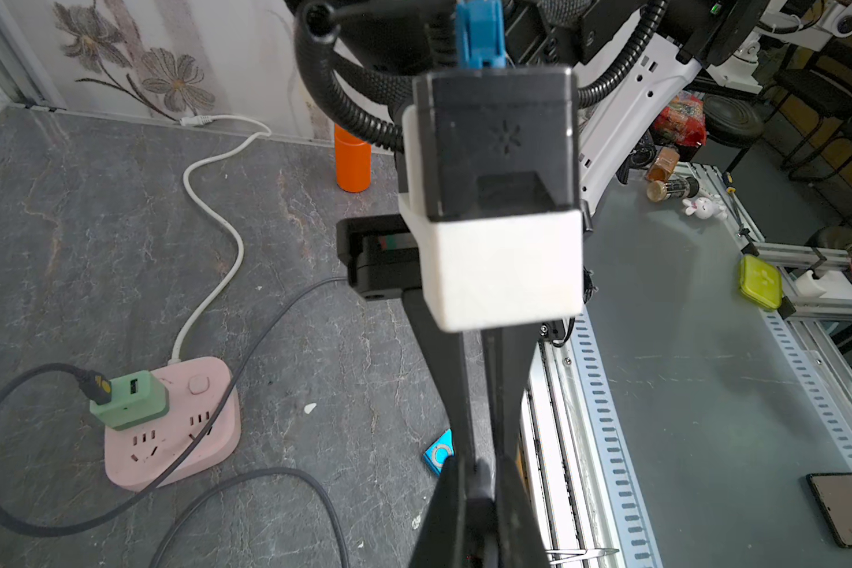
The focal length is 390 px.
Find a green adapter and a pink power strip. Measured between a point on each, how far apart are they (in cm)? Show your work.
Green adapter: at (138, 393), depth ≈ 33.0 cm
Pink power strip: at (142, 448), depth ≈ 34.3 cm
Difference across the image ≈ 5.0 cm
Depth difference = 34.3 - 33.0 = 1.3 cm
Straight-line distance = sqrt(difference across the image^2 + depth difference^2) = sqrt(5.0^2 + 1.3^2) = 5.2 cm
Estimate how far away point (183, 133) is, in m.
0.623
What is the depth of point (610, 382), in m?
0.520
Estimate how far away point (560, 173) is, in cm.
6.9
